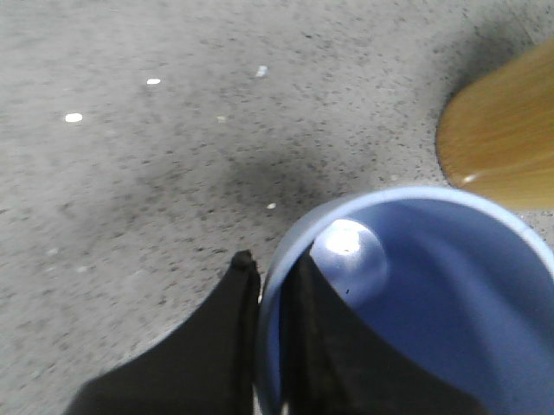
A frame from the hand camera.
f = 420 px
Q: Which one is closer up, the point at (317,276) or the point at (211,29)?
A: point at (317,276)
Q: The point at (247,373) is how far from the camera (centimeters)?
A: 8.1
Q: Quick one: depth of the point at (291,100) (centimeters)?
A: 24.5
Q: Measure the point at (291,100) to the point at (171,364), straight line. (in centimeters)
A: 20.0
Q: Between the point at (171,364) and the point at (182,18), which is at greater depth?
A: point at (182,18)
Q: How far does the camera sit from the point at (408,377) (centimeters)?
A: 6.2
